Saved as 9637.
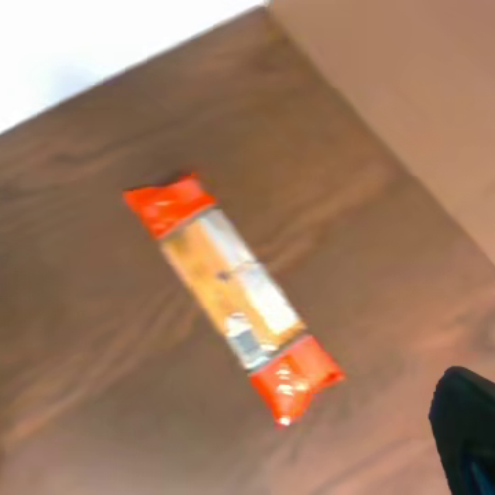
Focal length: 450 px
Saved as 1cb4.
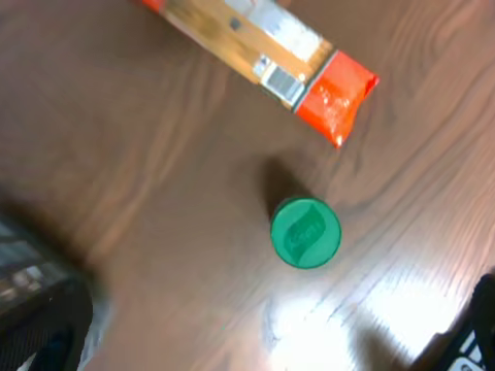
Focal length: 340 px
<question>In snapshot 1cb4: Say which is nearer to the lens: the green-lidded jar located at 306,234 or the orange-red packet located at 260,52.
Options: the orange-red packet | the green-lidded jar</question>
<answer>the green-lidded jar</answer>
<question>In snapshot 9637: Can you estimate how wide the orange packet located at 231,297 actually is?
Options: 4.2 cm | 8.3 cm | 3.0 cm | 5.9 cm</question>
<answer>8.3 cm</answer>
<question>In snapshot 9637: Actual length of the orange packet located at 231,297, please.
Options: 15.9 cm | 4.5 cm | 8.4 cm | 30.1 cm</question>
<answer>30.1 cm</answer>
